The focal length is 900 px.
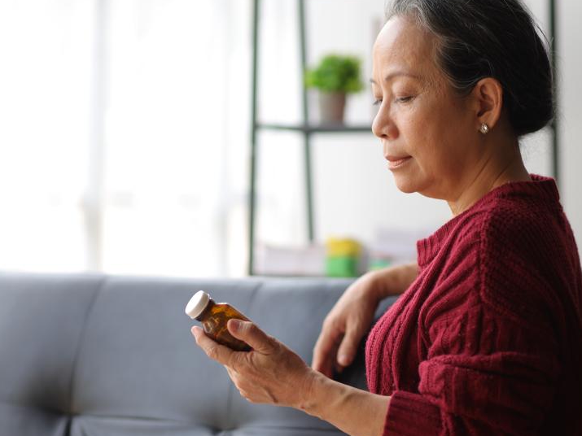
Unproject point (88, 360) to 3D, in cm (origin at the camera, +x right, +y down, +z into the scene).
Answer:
(-38, 26, 167)

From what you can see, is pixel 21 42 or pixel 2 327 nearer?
pixel 2 327

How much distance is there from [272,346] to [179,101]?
7.65 ft

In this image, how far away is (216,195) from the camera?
3603mm

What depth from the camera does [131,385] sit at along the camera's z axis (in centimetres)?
162

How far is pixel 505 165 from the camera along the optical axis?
4.01 ft

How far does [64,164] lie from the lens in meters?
2.84

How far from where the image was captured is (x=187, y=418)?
1.58m

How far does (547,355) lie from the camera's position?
1028mm

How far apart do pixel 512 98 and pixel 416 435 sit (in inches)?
18.1

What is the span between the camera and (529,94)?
3.97 feet

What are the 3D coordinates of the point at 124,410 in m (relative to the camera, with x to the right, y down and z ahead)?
(-0.30, 0.35, 1.62)

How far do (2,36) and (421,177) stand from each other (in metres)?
1.71

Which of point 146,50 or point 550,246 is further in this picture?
point 146,50

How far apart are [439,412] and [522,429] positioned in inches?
3.8

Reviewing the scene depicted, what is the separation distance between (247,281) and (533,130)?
655 millimetres

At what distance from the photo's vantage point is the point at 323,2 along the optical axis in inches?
157

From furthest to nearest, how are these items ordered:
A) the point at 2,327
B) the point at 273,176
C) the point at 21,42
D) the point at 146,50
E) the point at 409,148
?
the point at 273,176, the point at 146,50, the point at 21,42, the point at 2,327, the point at 409,148

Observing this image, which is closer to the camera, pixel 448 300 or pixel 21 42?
pixel 448 300

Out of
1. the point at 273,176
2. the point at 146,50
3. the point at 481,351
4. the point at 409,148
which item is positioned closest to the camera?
the point at 481,351

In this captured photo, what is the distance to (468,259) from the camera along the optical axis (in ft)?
3.55

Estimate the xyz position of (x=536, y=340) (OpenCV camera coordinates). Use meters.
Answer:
(0.28, 0.14, 1.02)

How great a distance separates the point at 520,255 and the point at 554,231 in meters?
0.10
